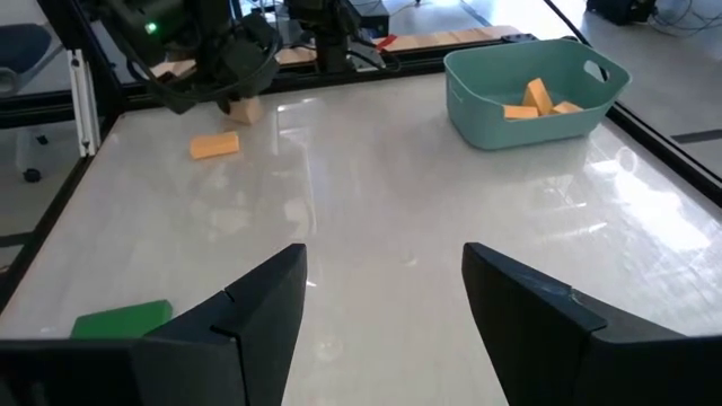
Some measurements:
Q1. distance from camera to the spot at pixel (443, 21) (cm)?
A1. Roughly 304.9cm from the viewpoint.

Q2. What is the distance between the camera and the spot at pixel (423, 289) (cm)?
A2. Somewhere near 32.8cm.

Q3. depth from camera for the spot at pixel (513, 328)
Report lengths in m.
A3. Roughly 0.081m.

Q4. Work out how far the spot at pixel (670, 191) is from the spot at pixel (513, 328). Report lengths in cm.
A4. Somewhere around 44.5cm.

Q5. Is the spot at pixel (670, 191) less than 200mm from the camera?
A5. No

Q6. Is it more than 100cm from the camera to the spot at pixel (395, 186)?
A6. No

